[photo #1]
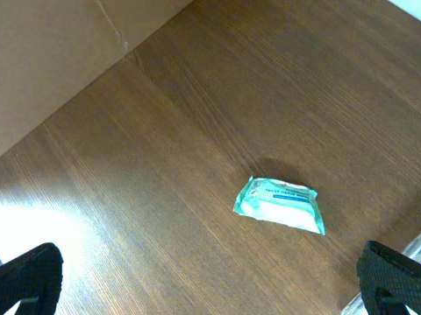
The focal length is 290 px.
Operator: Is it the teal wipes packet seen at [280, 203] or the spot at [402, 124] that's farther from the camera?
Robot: Of the two, the teal wipes packet seen at [280, 203] and the spot at [402, 124], the farther is the spot at [402, 124].
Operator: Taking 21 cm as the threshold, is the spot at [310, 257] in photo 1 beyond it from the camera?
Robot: Yes.
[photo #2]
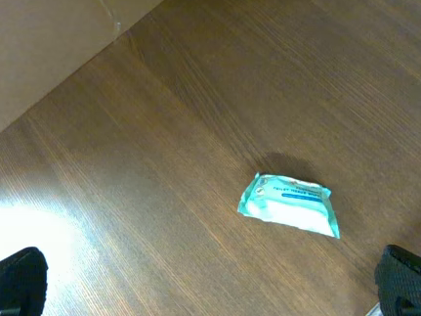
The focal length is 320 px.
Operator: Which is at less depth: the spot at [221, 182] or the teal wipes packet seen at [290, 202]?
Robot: Of the spot at [221, 182] and the teal wipes packet seen at [290, 202], nearest the camera position is the teal wipes packet seen at [290, 202].
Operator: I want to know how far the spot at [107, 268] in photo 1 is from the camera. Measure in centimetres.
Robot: Measured from the camera, the spot at [107, 268] in photo 1 is 44 cm away.
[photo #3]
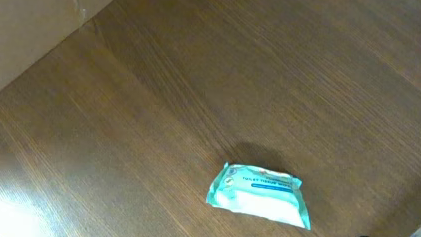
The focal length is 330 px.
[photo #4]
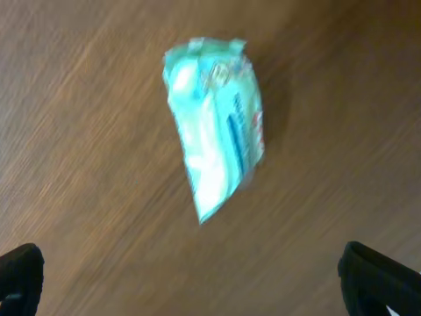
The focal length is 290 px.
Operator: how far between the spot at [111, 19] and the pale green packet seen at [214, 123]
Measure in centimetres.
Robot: The 3D distance between the spot at [111, 19] and the pale green packet seen at [214, 123] comes to 10 cm.
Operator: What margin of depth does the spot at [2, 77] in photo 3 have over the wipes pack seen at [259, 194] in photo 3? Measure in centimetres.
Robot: Taking the wipes pack seen at [259, 194] in photo 3 as the reference, the spot at [2, 77] in photo 3 is farther away by 11 cm.
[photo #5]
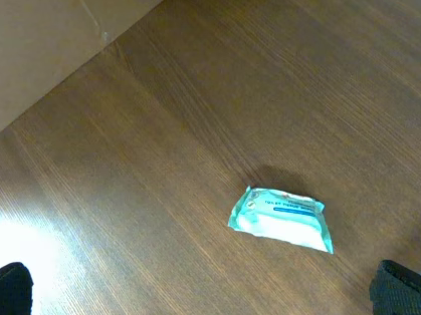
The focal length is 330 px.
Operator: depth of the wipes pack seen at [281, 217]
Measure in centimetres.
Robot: From the lens, the wipes pack seen at [281, 217] is about 39 cm away.
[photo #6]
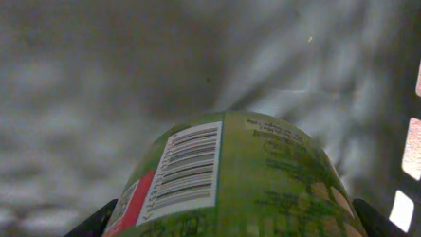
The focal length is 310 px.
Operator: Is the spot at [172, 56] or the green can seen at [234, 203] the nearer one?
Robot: Of the green can seen at [234, 203] and the spot at [172, 56], the one nearer the lens is the green can seen at [234, 203].
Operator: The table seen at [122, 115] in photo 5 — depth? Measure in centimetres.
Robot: The depth of the table seen at [122, 115] in photo 5 is 51 cm.
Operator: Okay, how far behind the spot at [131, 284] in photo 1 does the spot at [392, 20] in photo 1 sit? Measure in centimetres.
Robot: Subtracting the depth of the spot at [131, 284] in photo 1 from that of the spot at [392, 20] in photo 1 gives 7 cm.
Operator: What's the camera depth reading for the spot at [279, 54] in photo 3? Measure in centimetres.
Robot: The distance from the camera to the spot at [279, 54] in photo 3 is 51 cm.
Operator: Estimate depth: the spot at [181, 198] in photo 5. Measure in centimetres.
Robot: Measured from the camera, the spot at [181, 198] in photo 5 is 46 cm away.
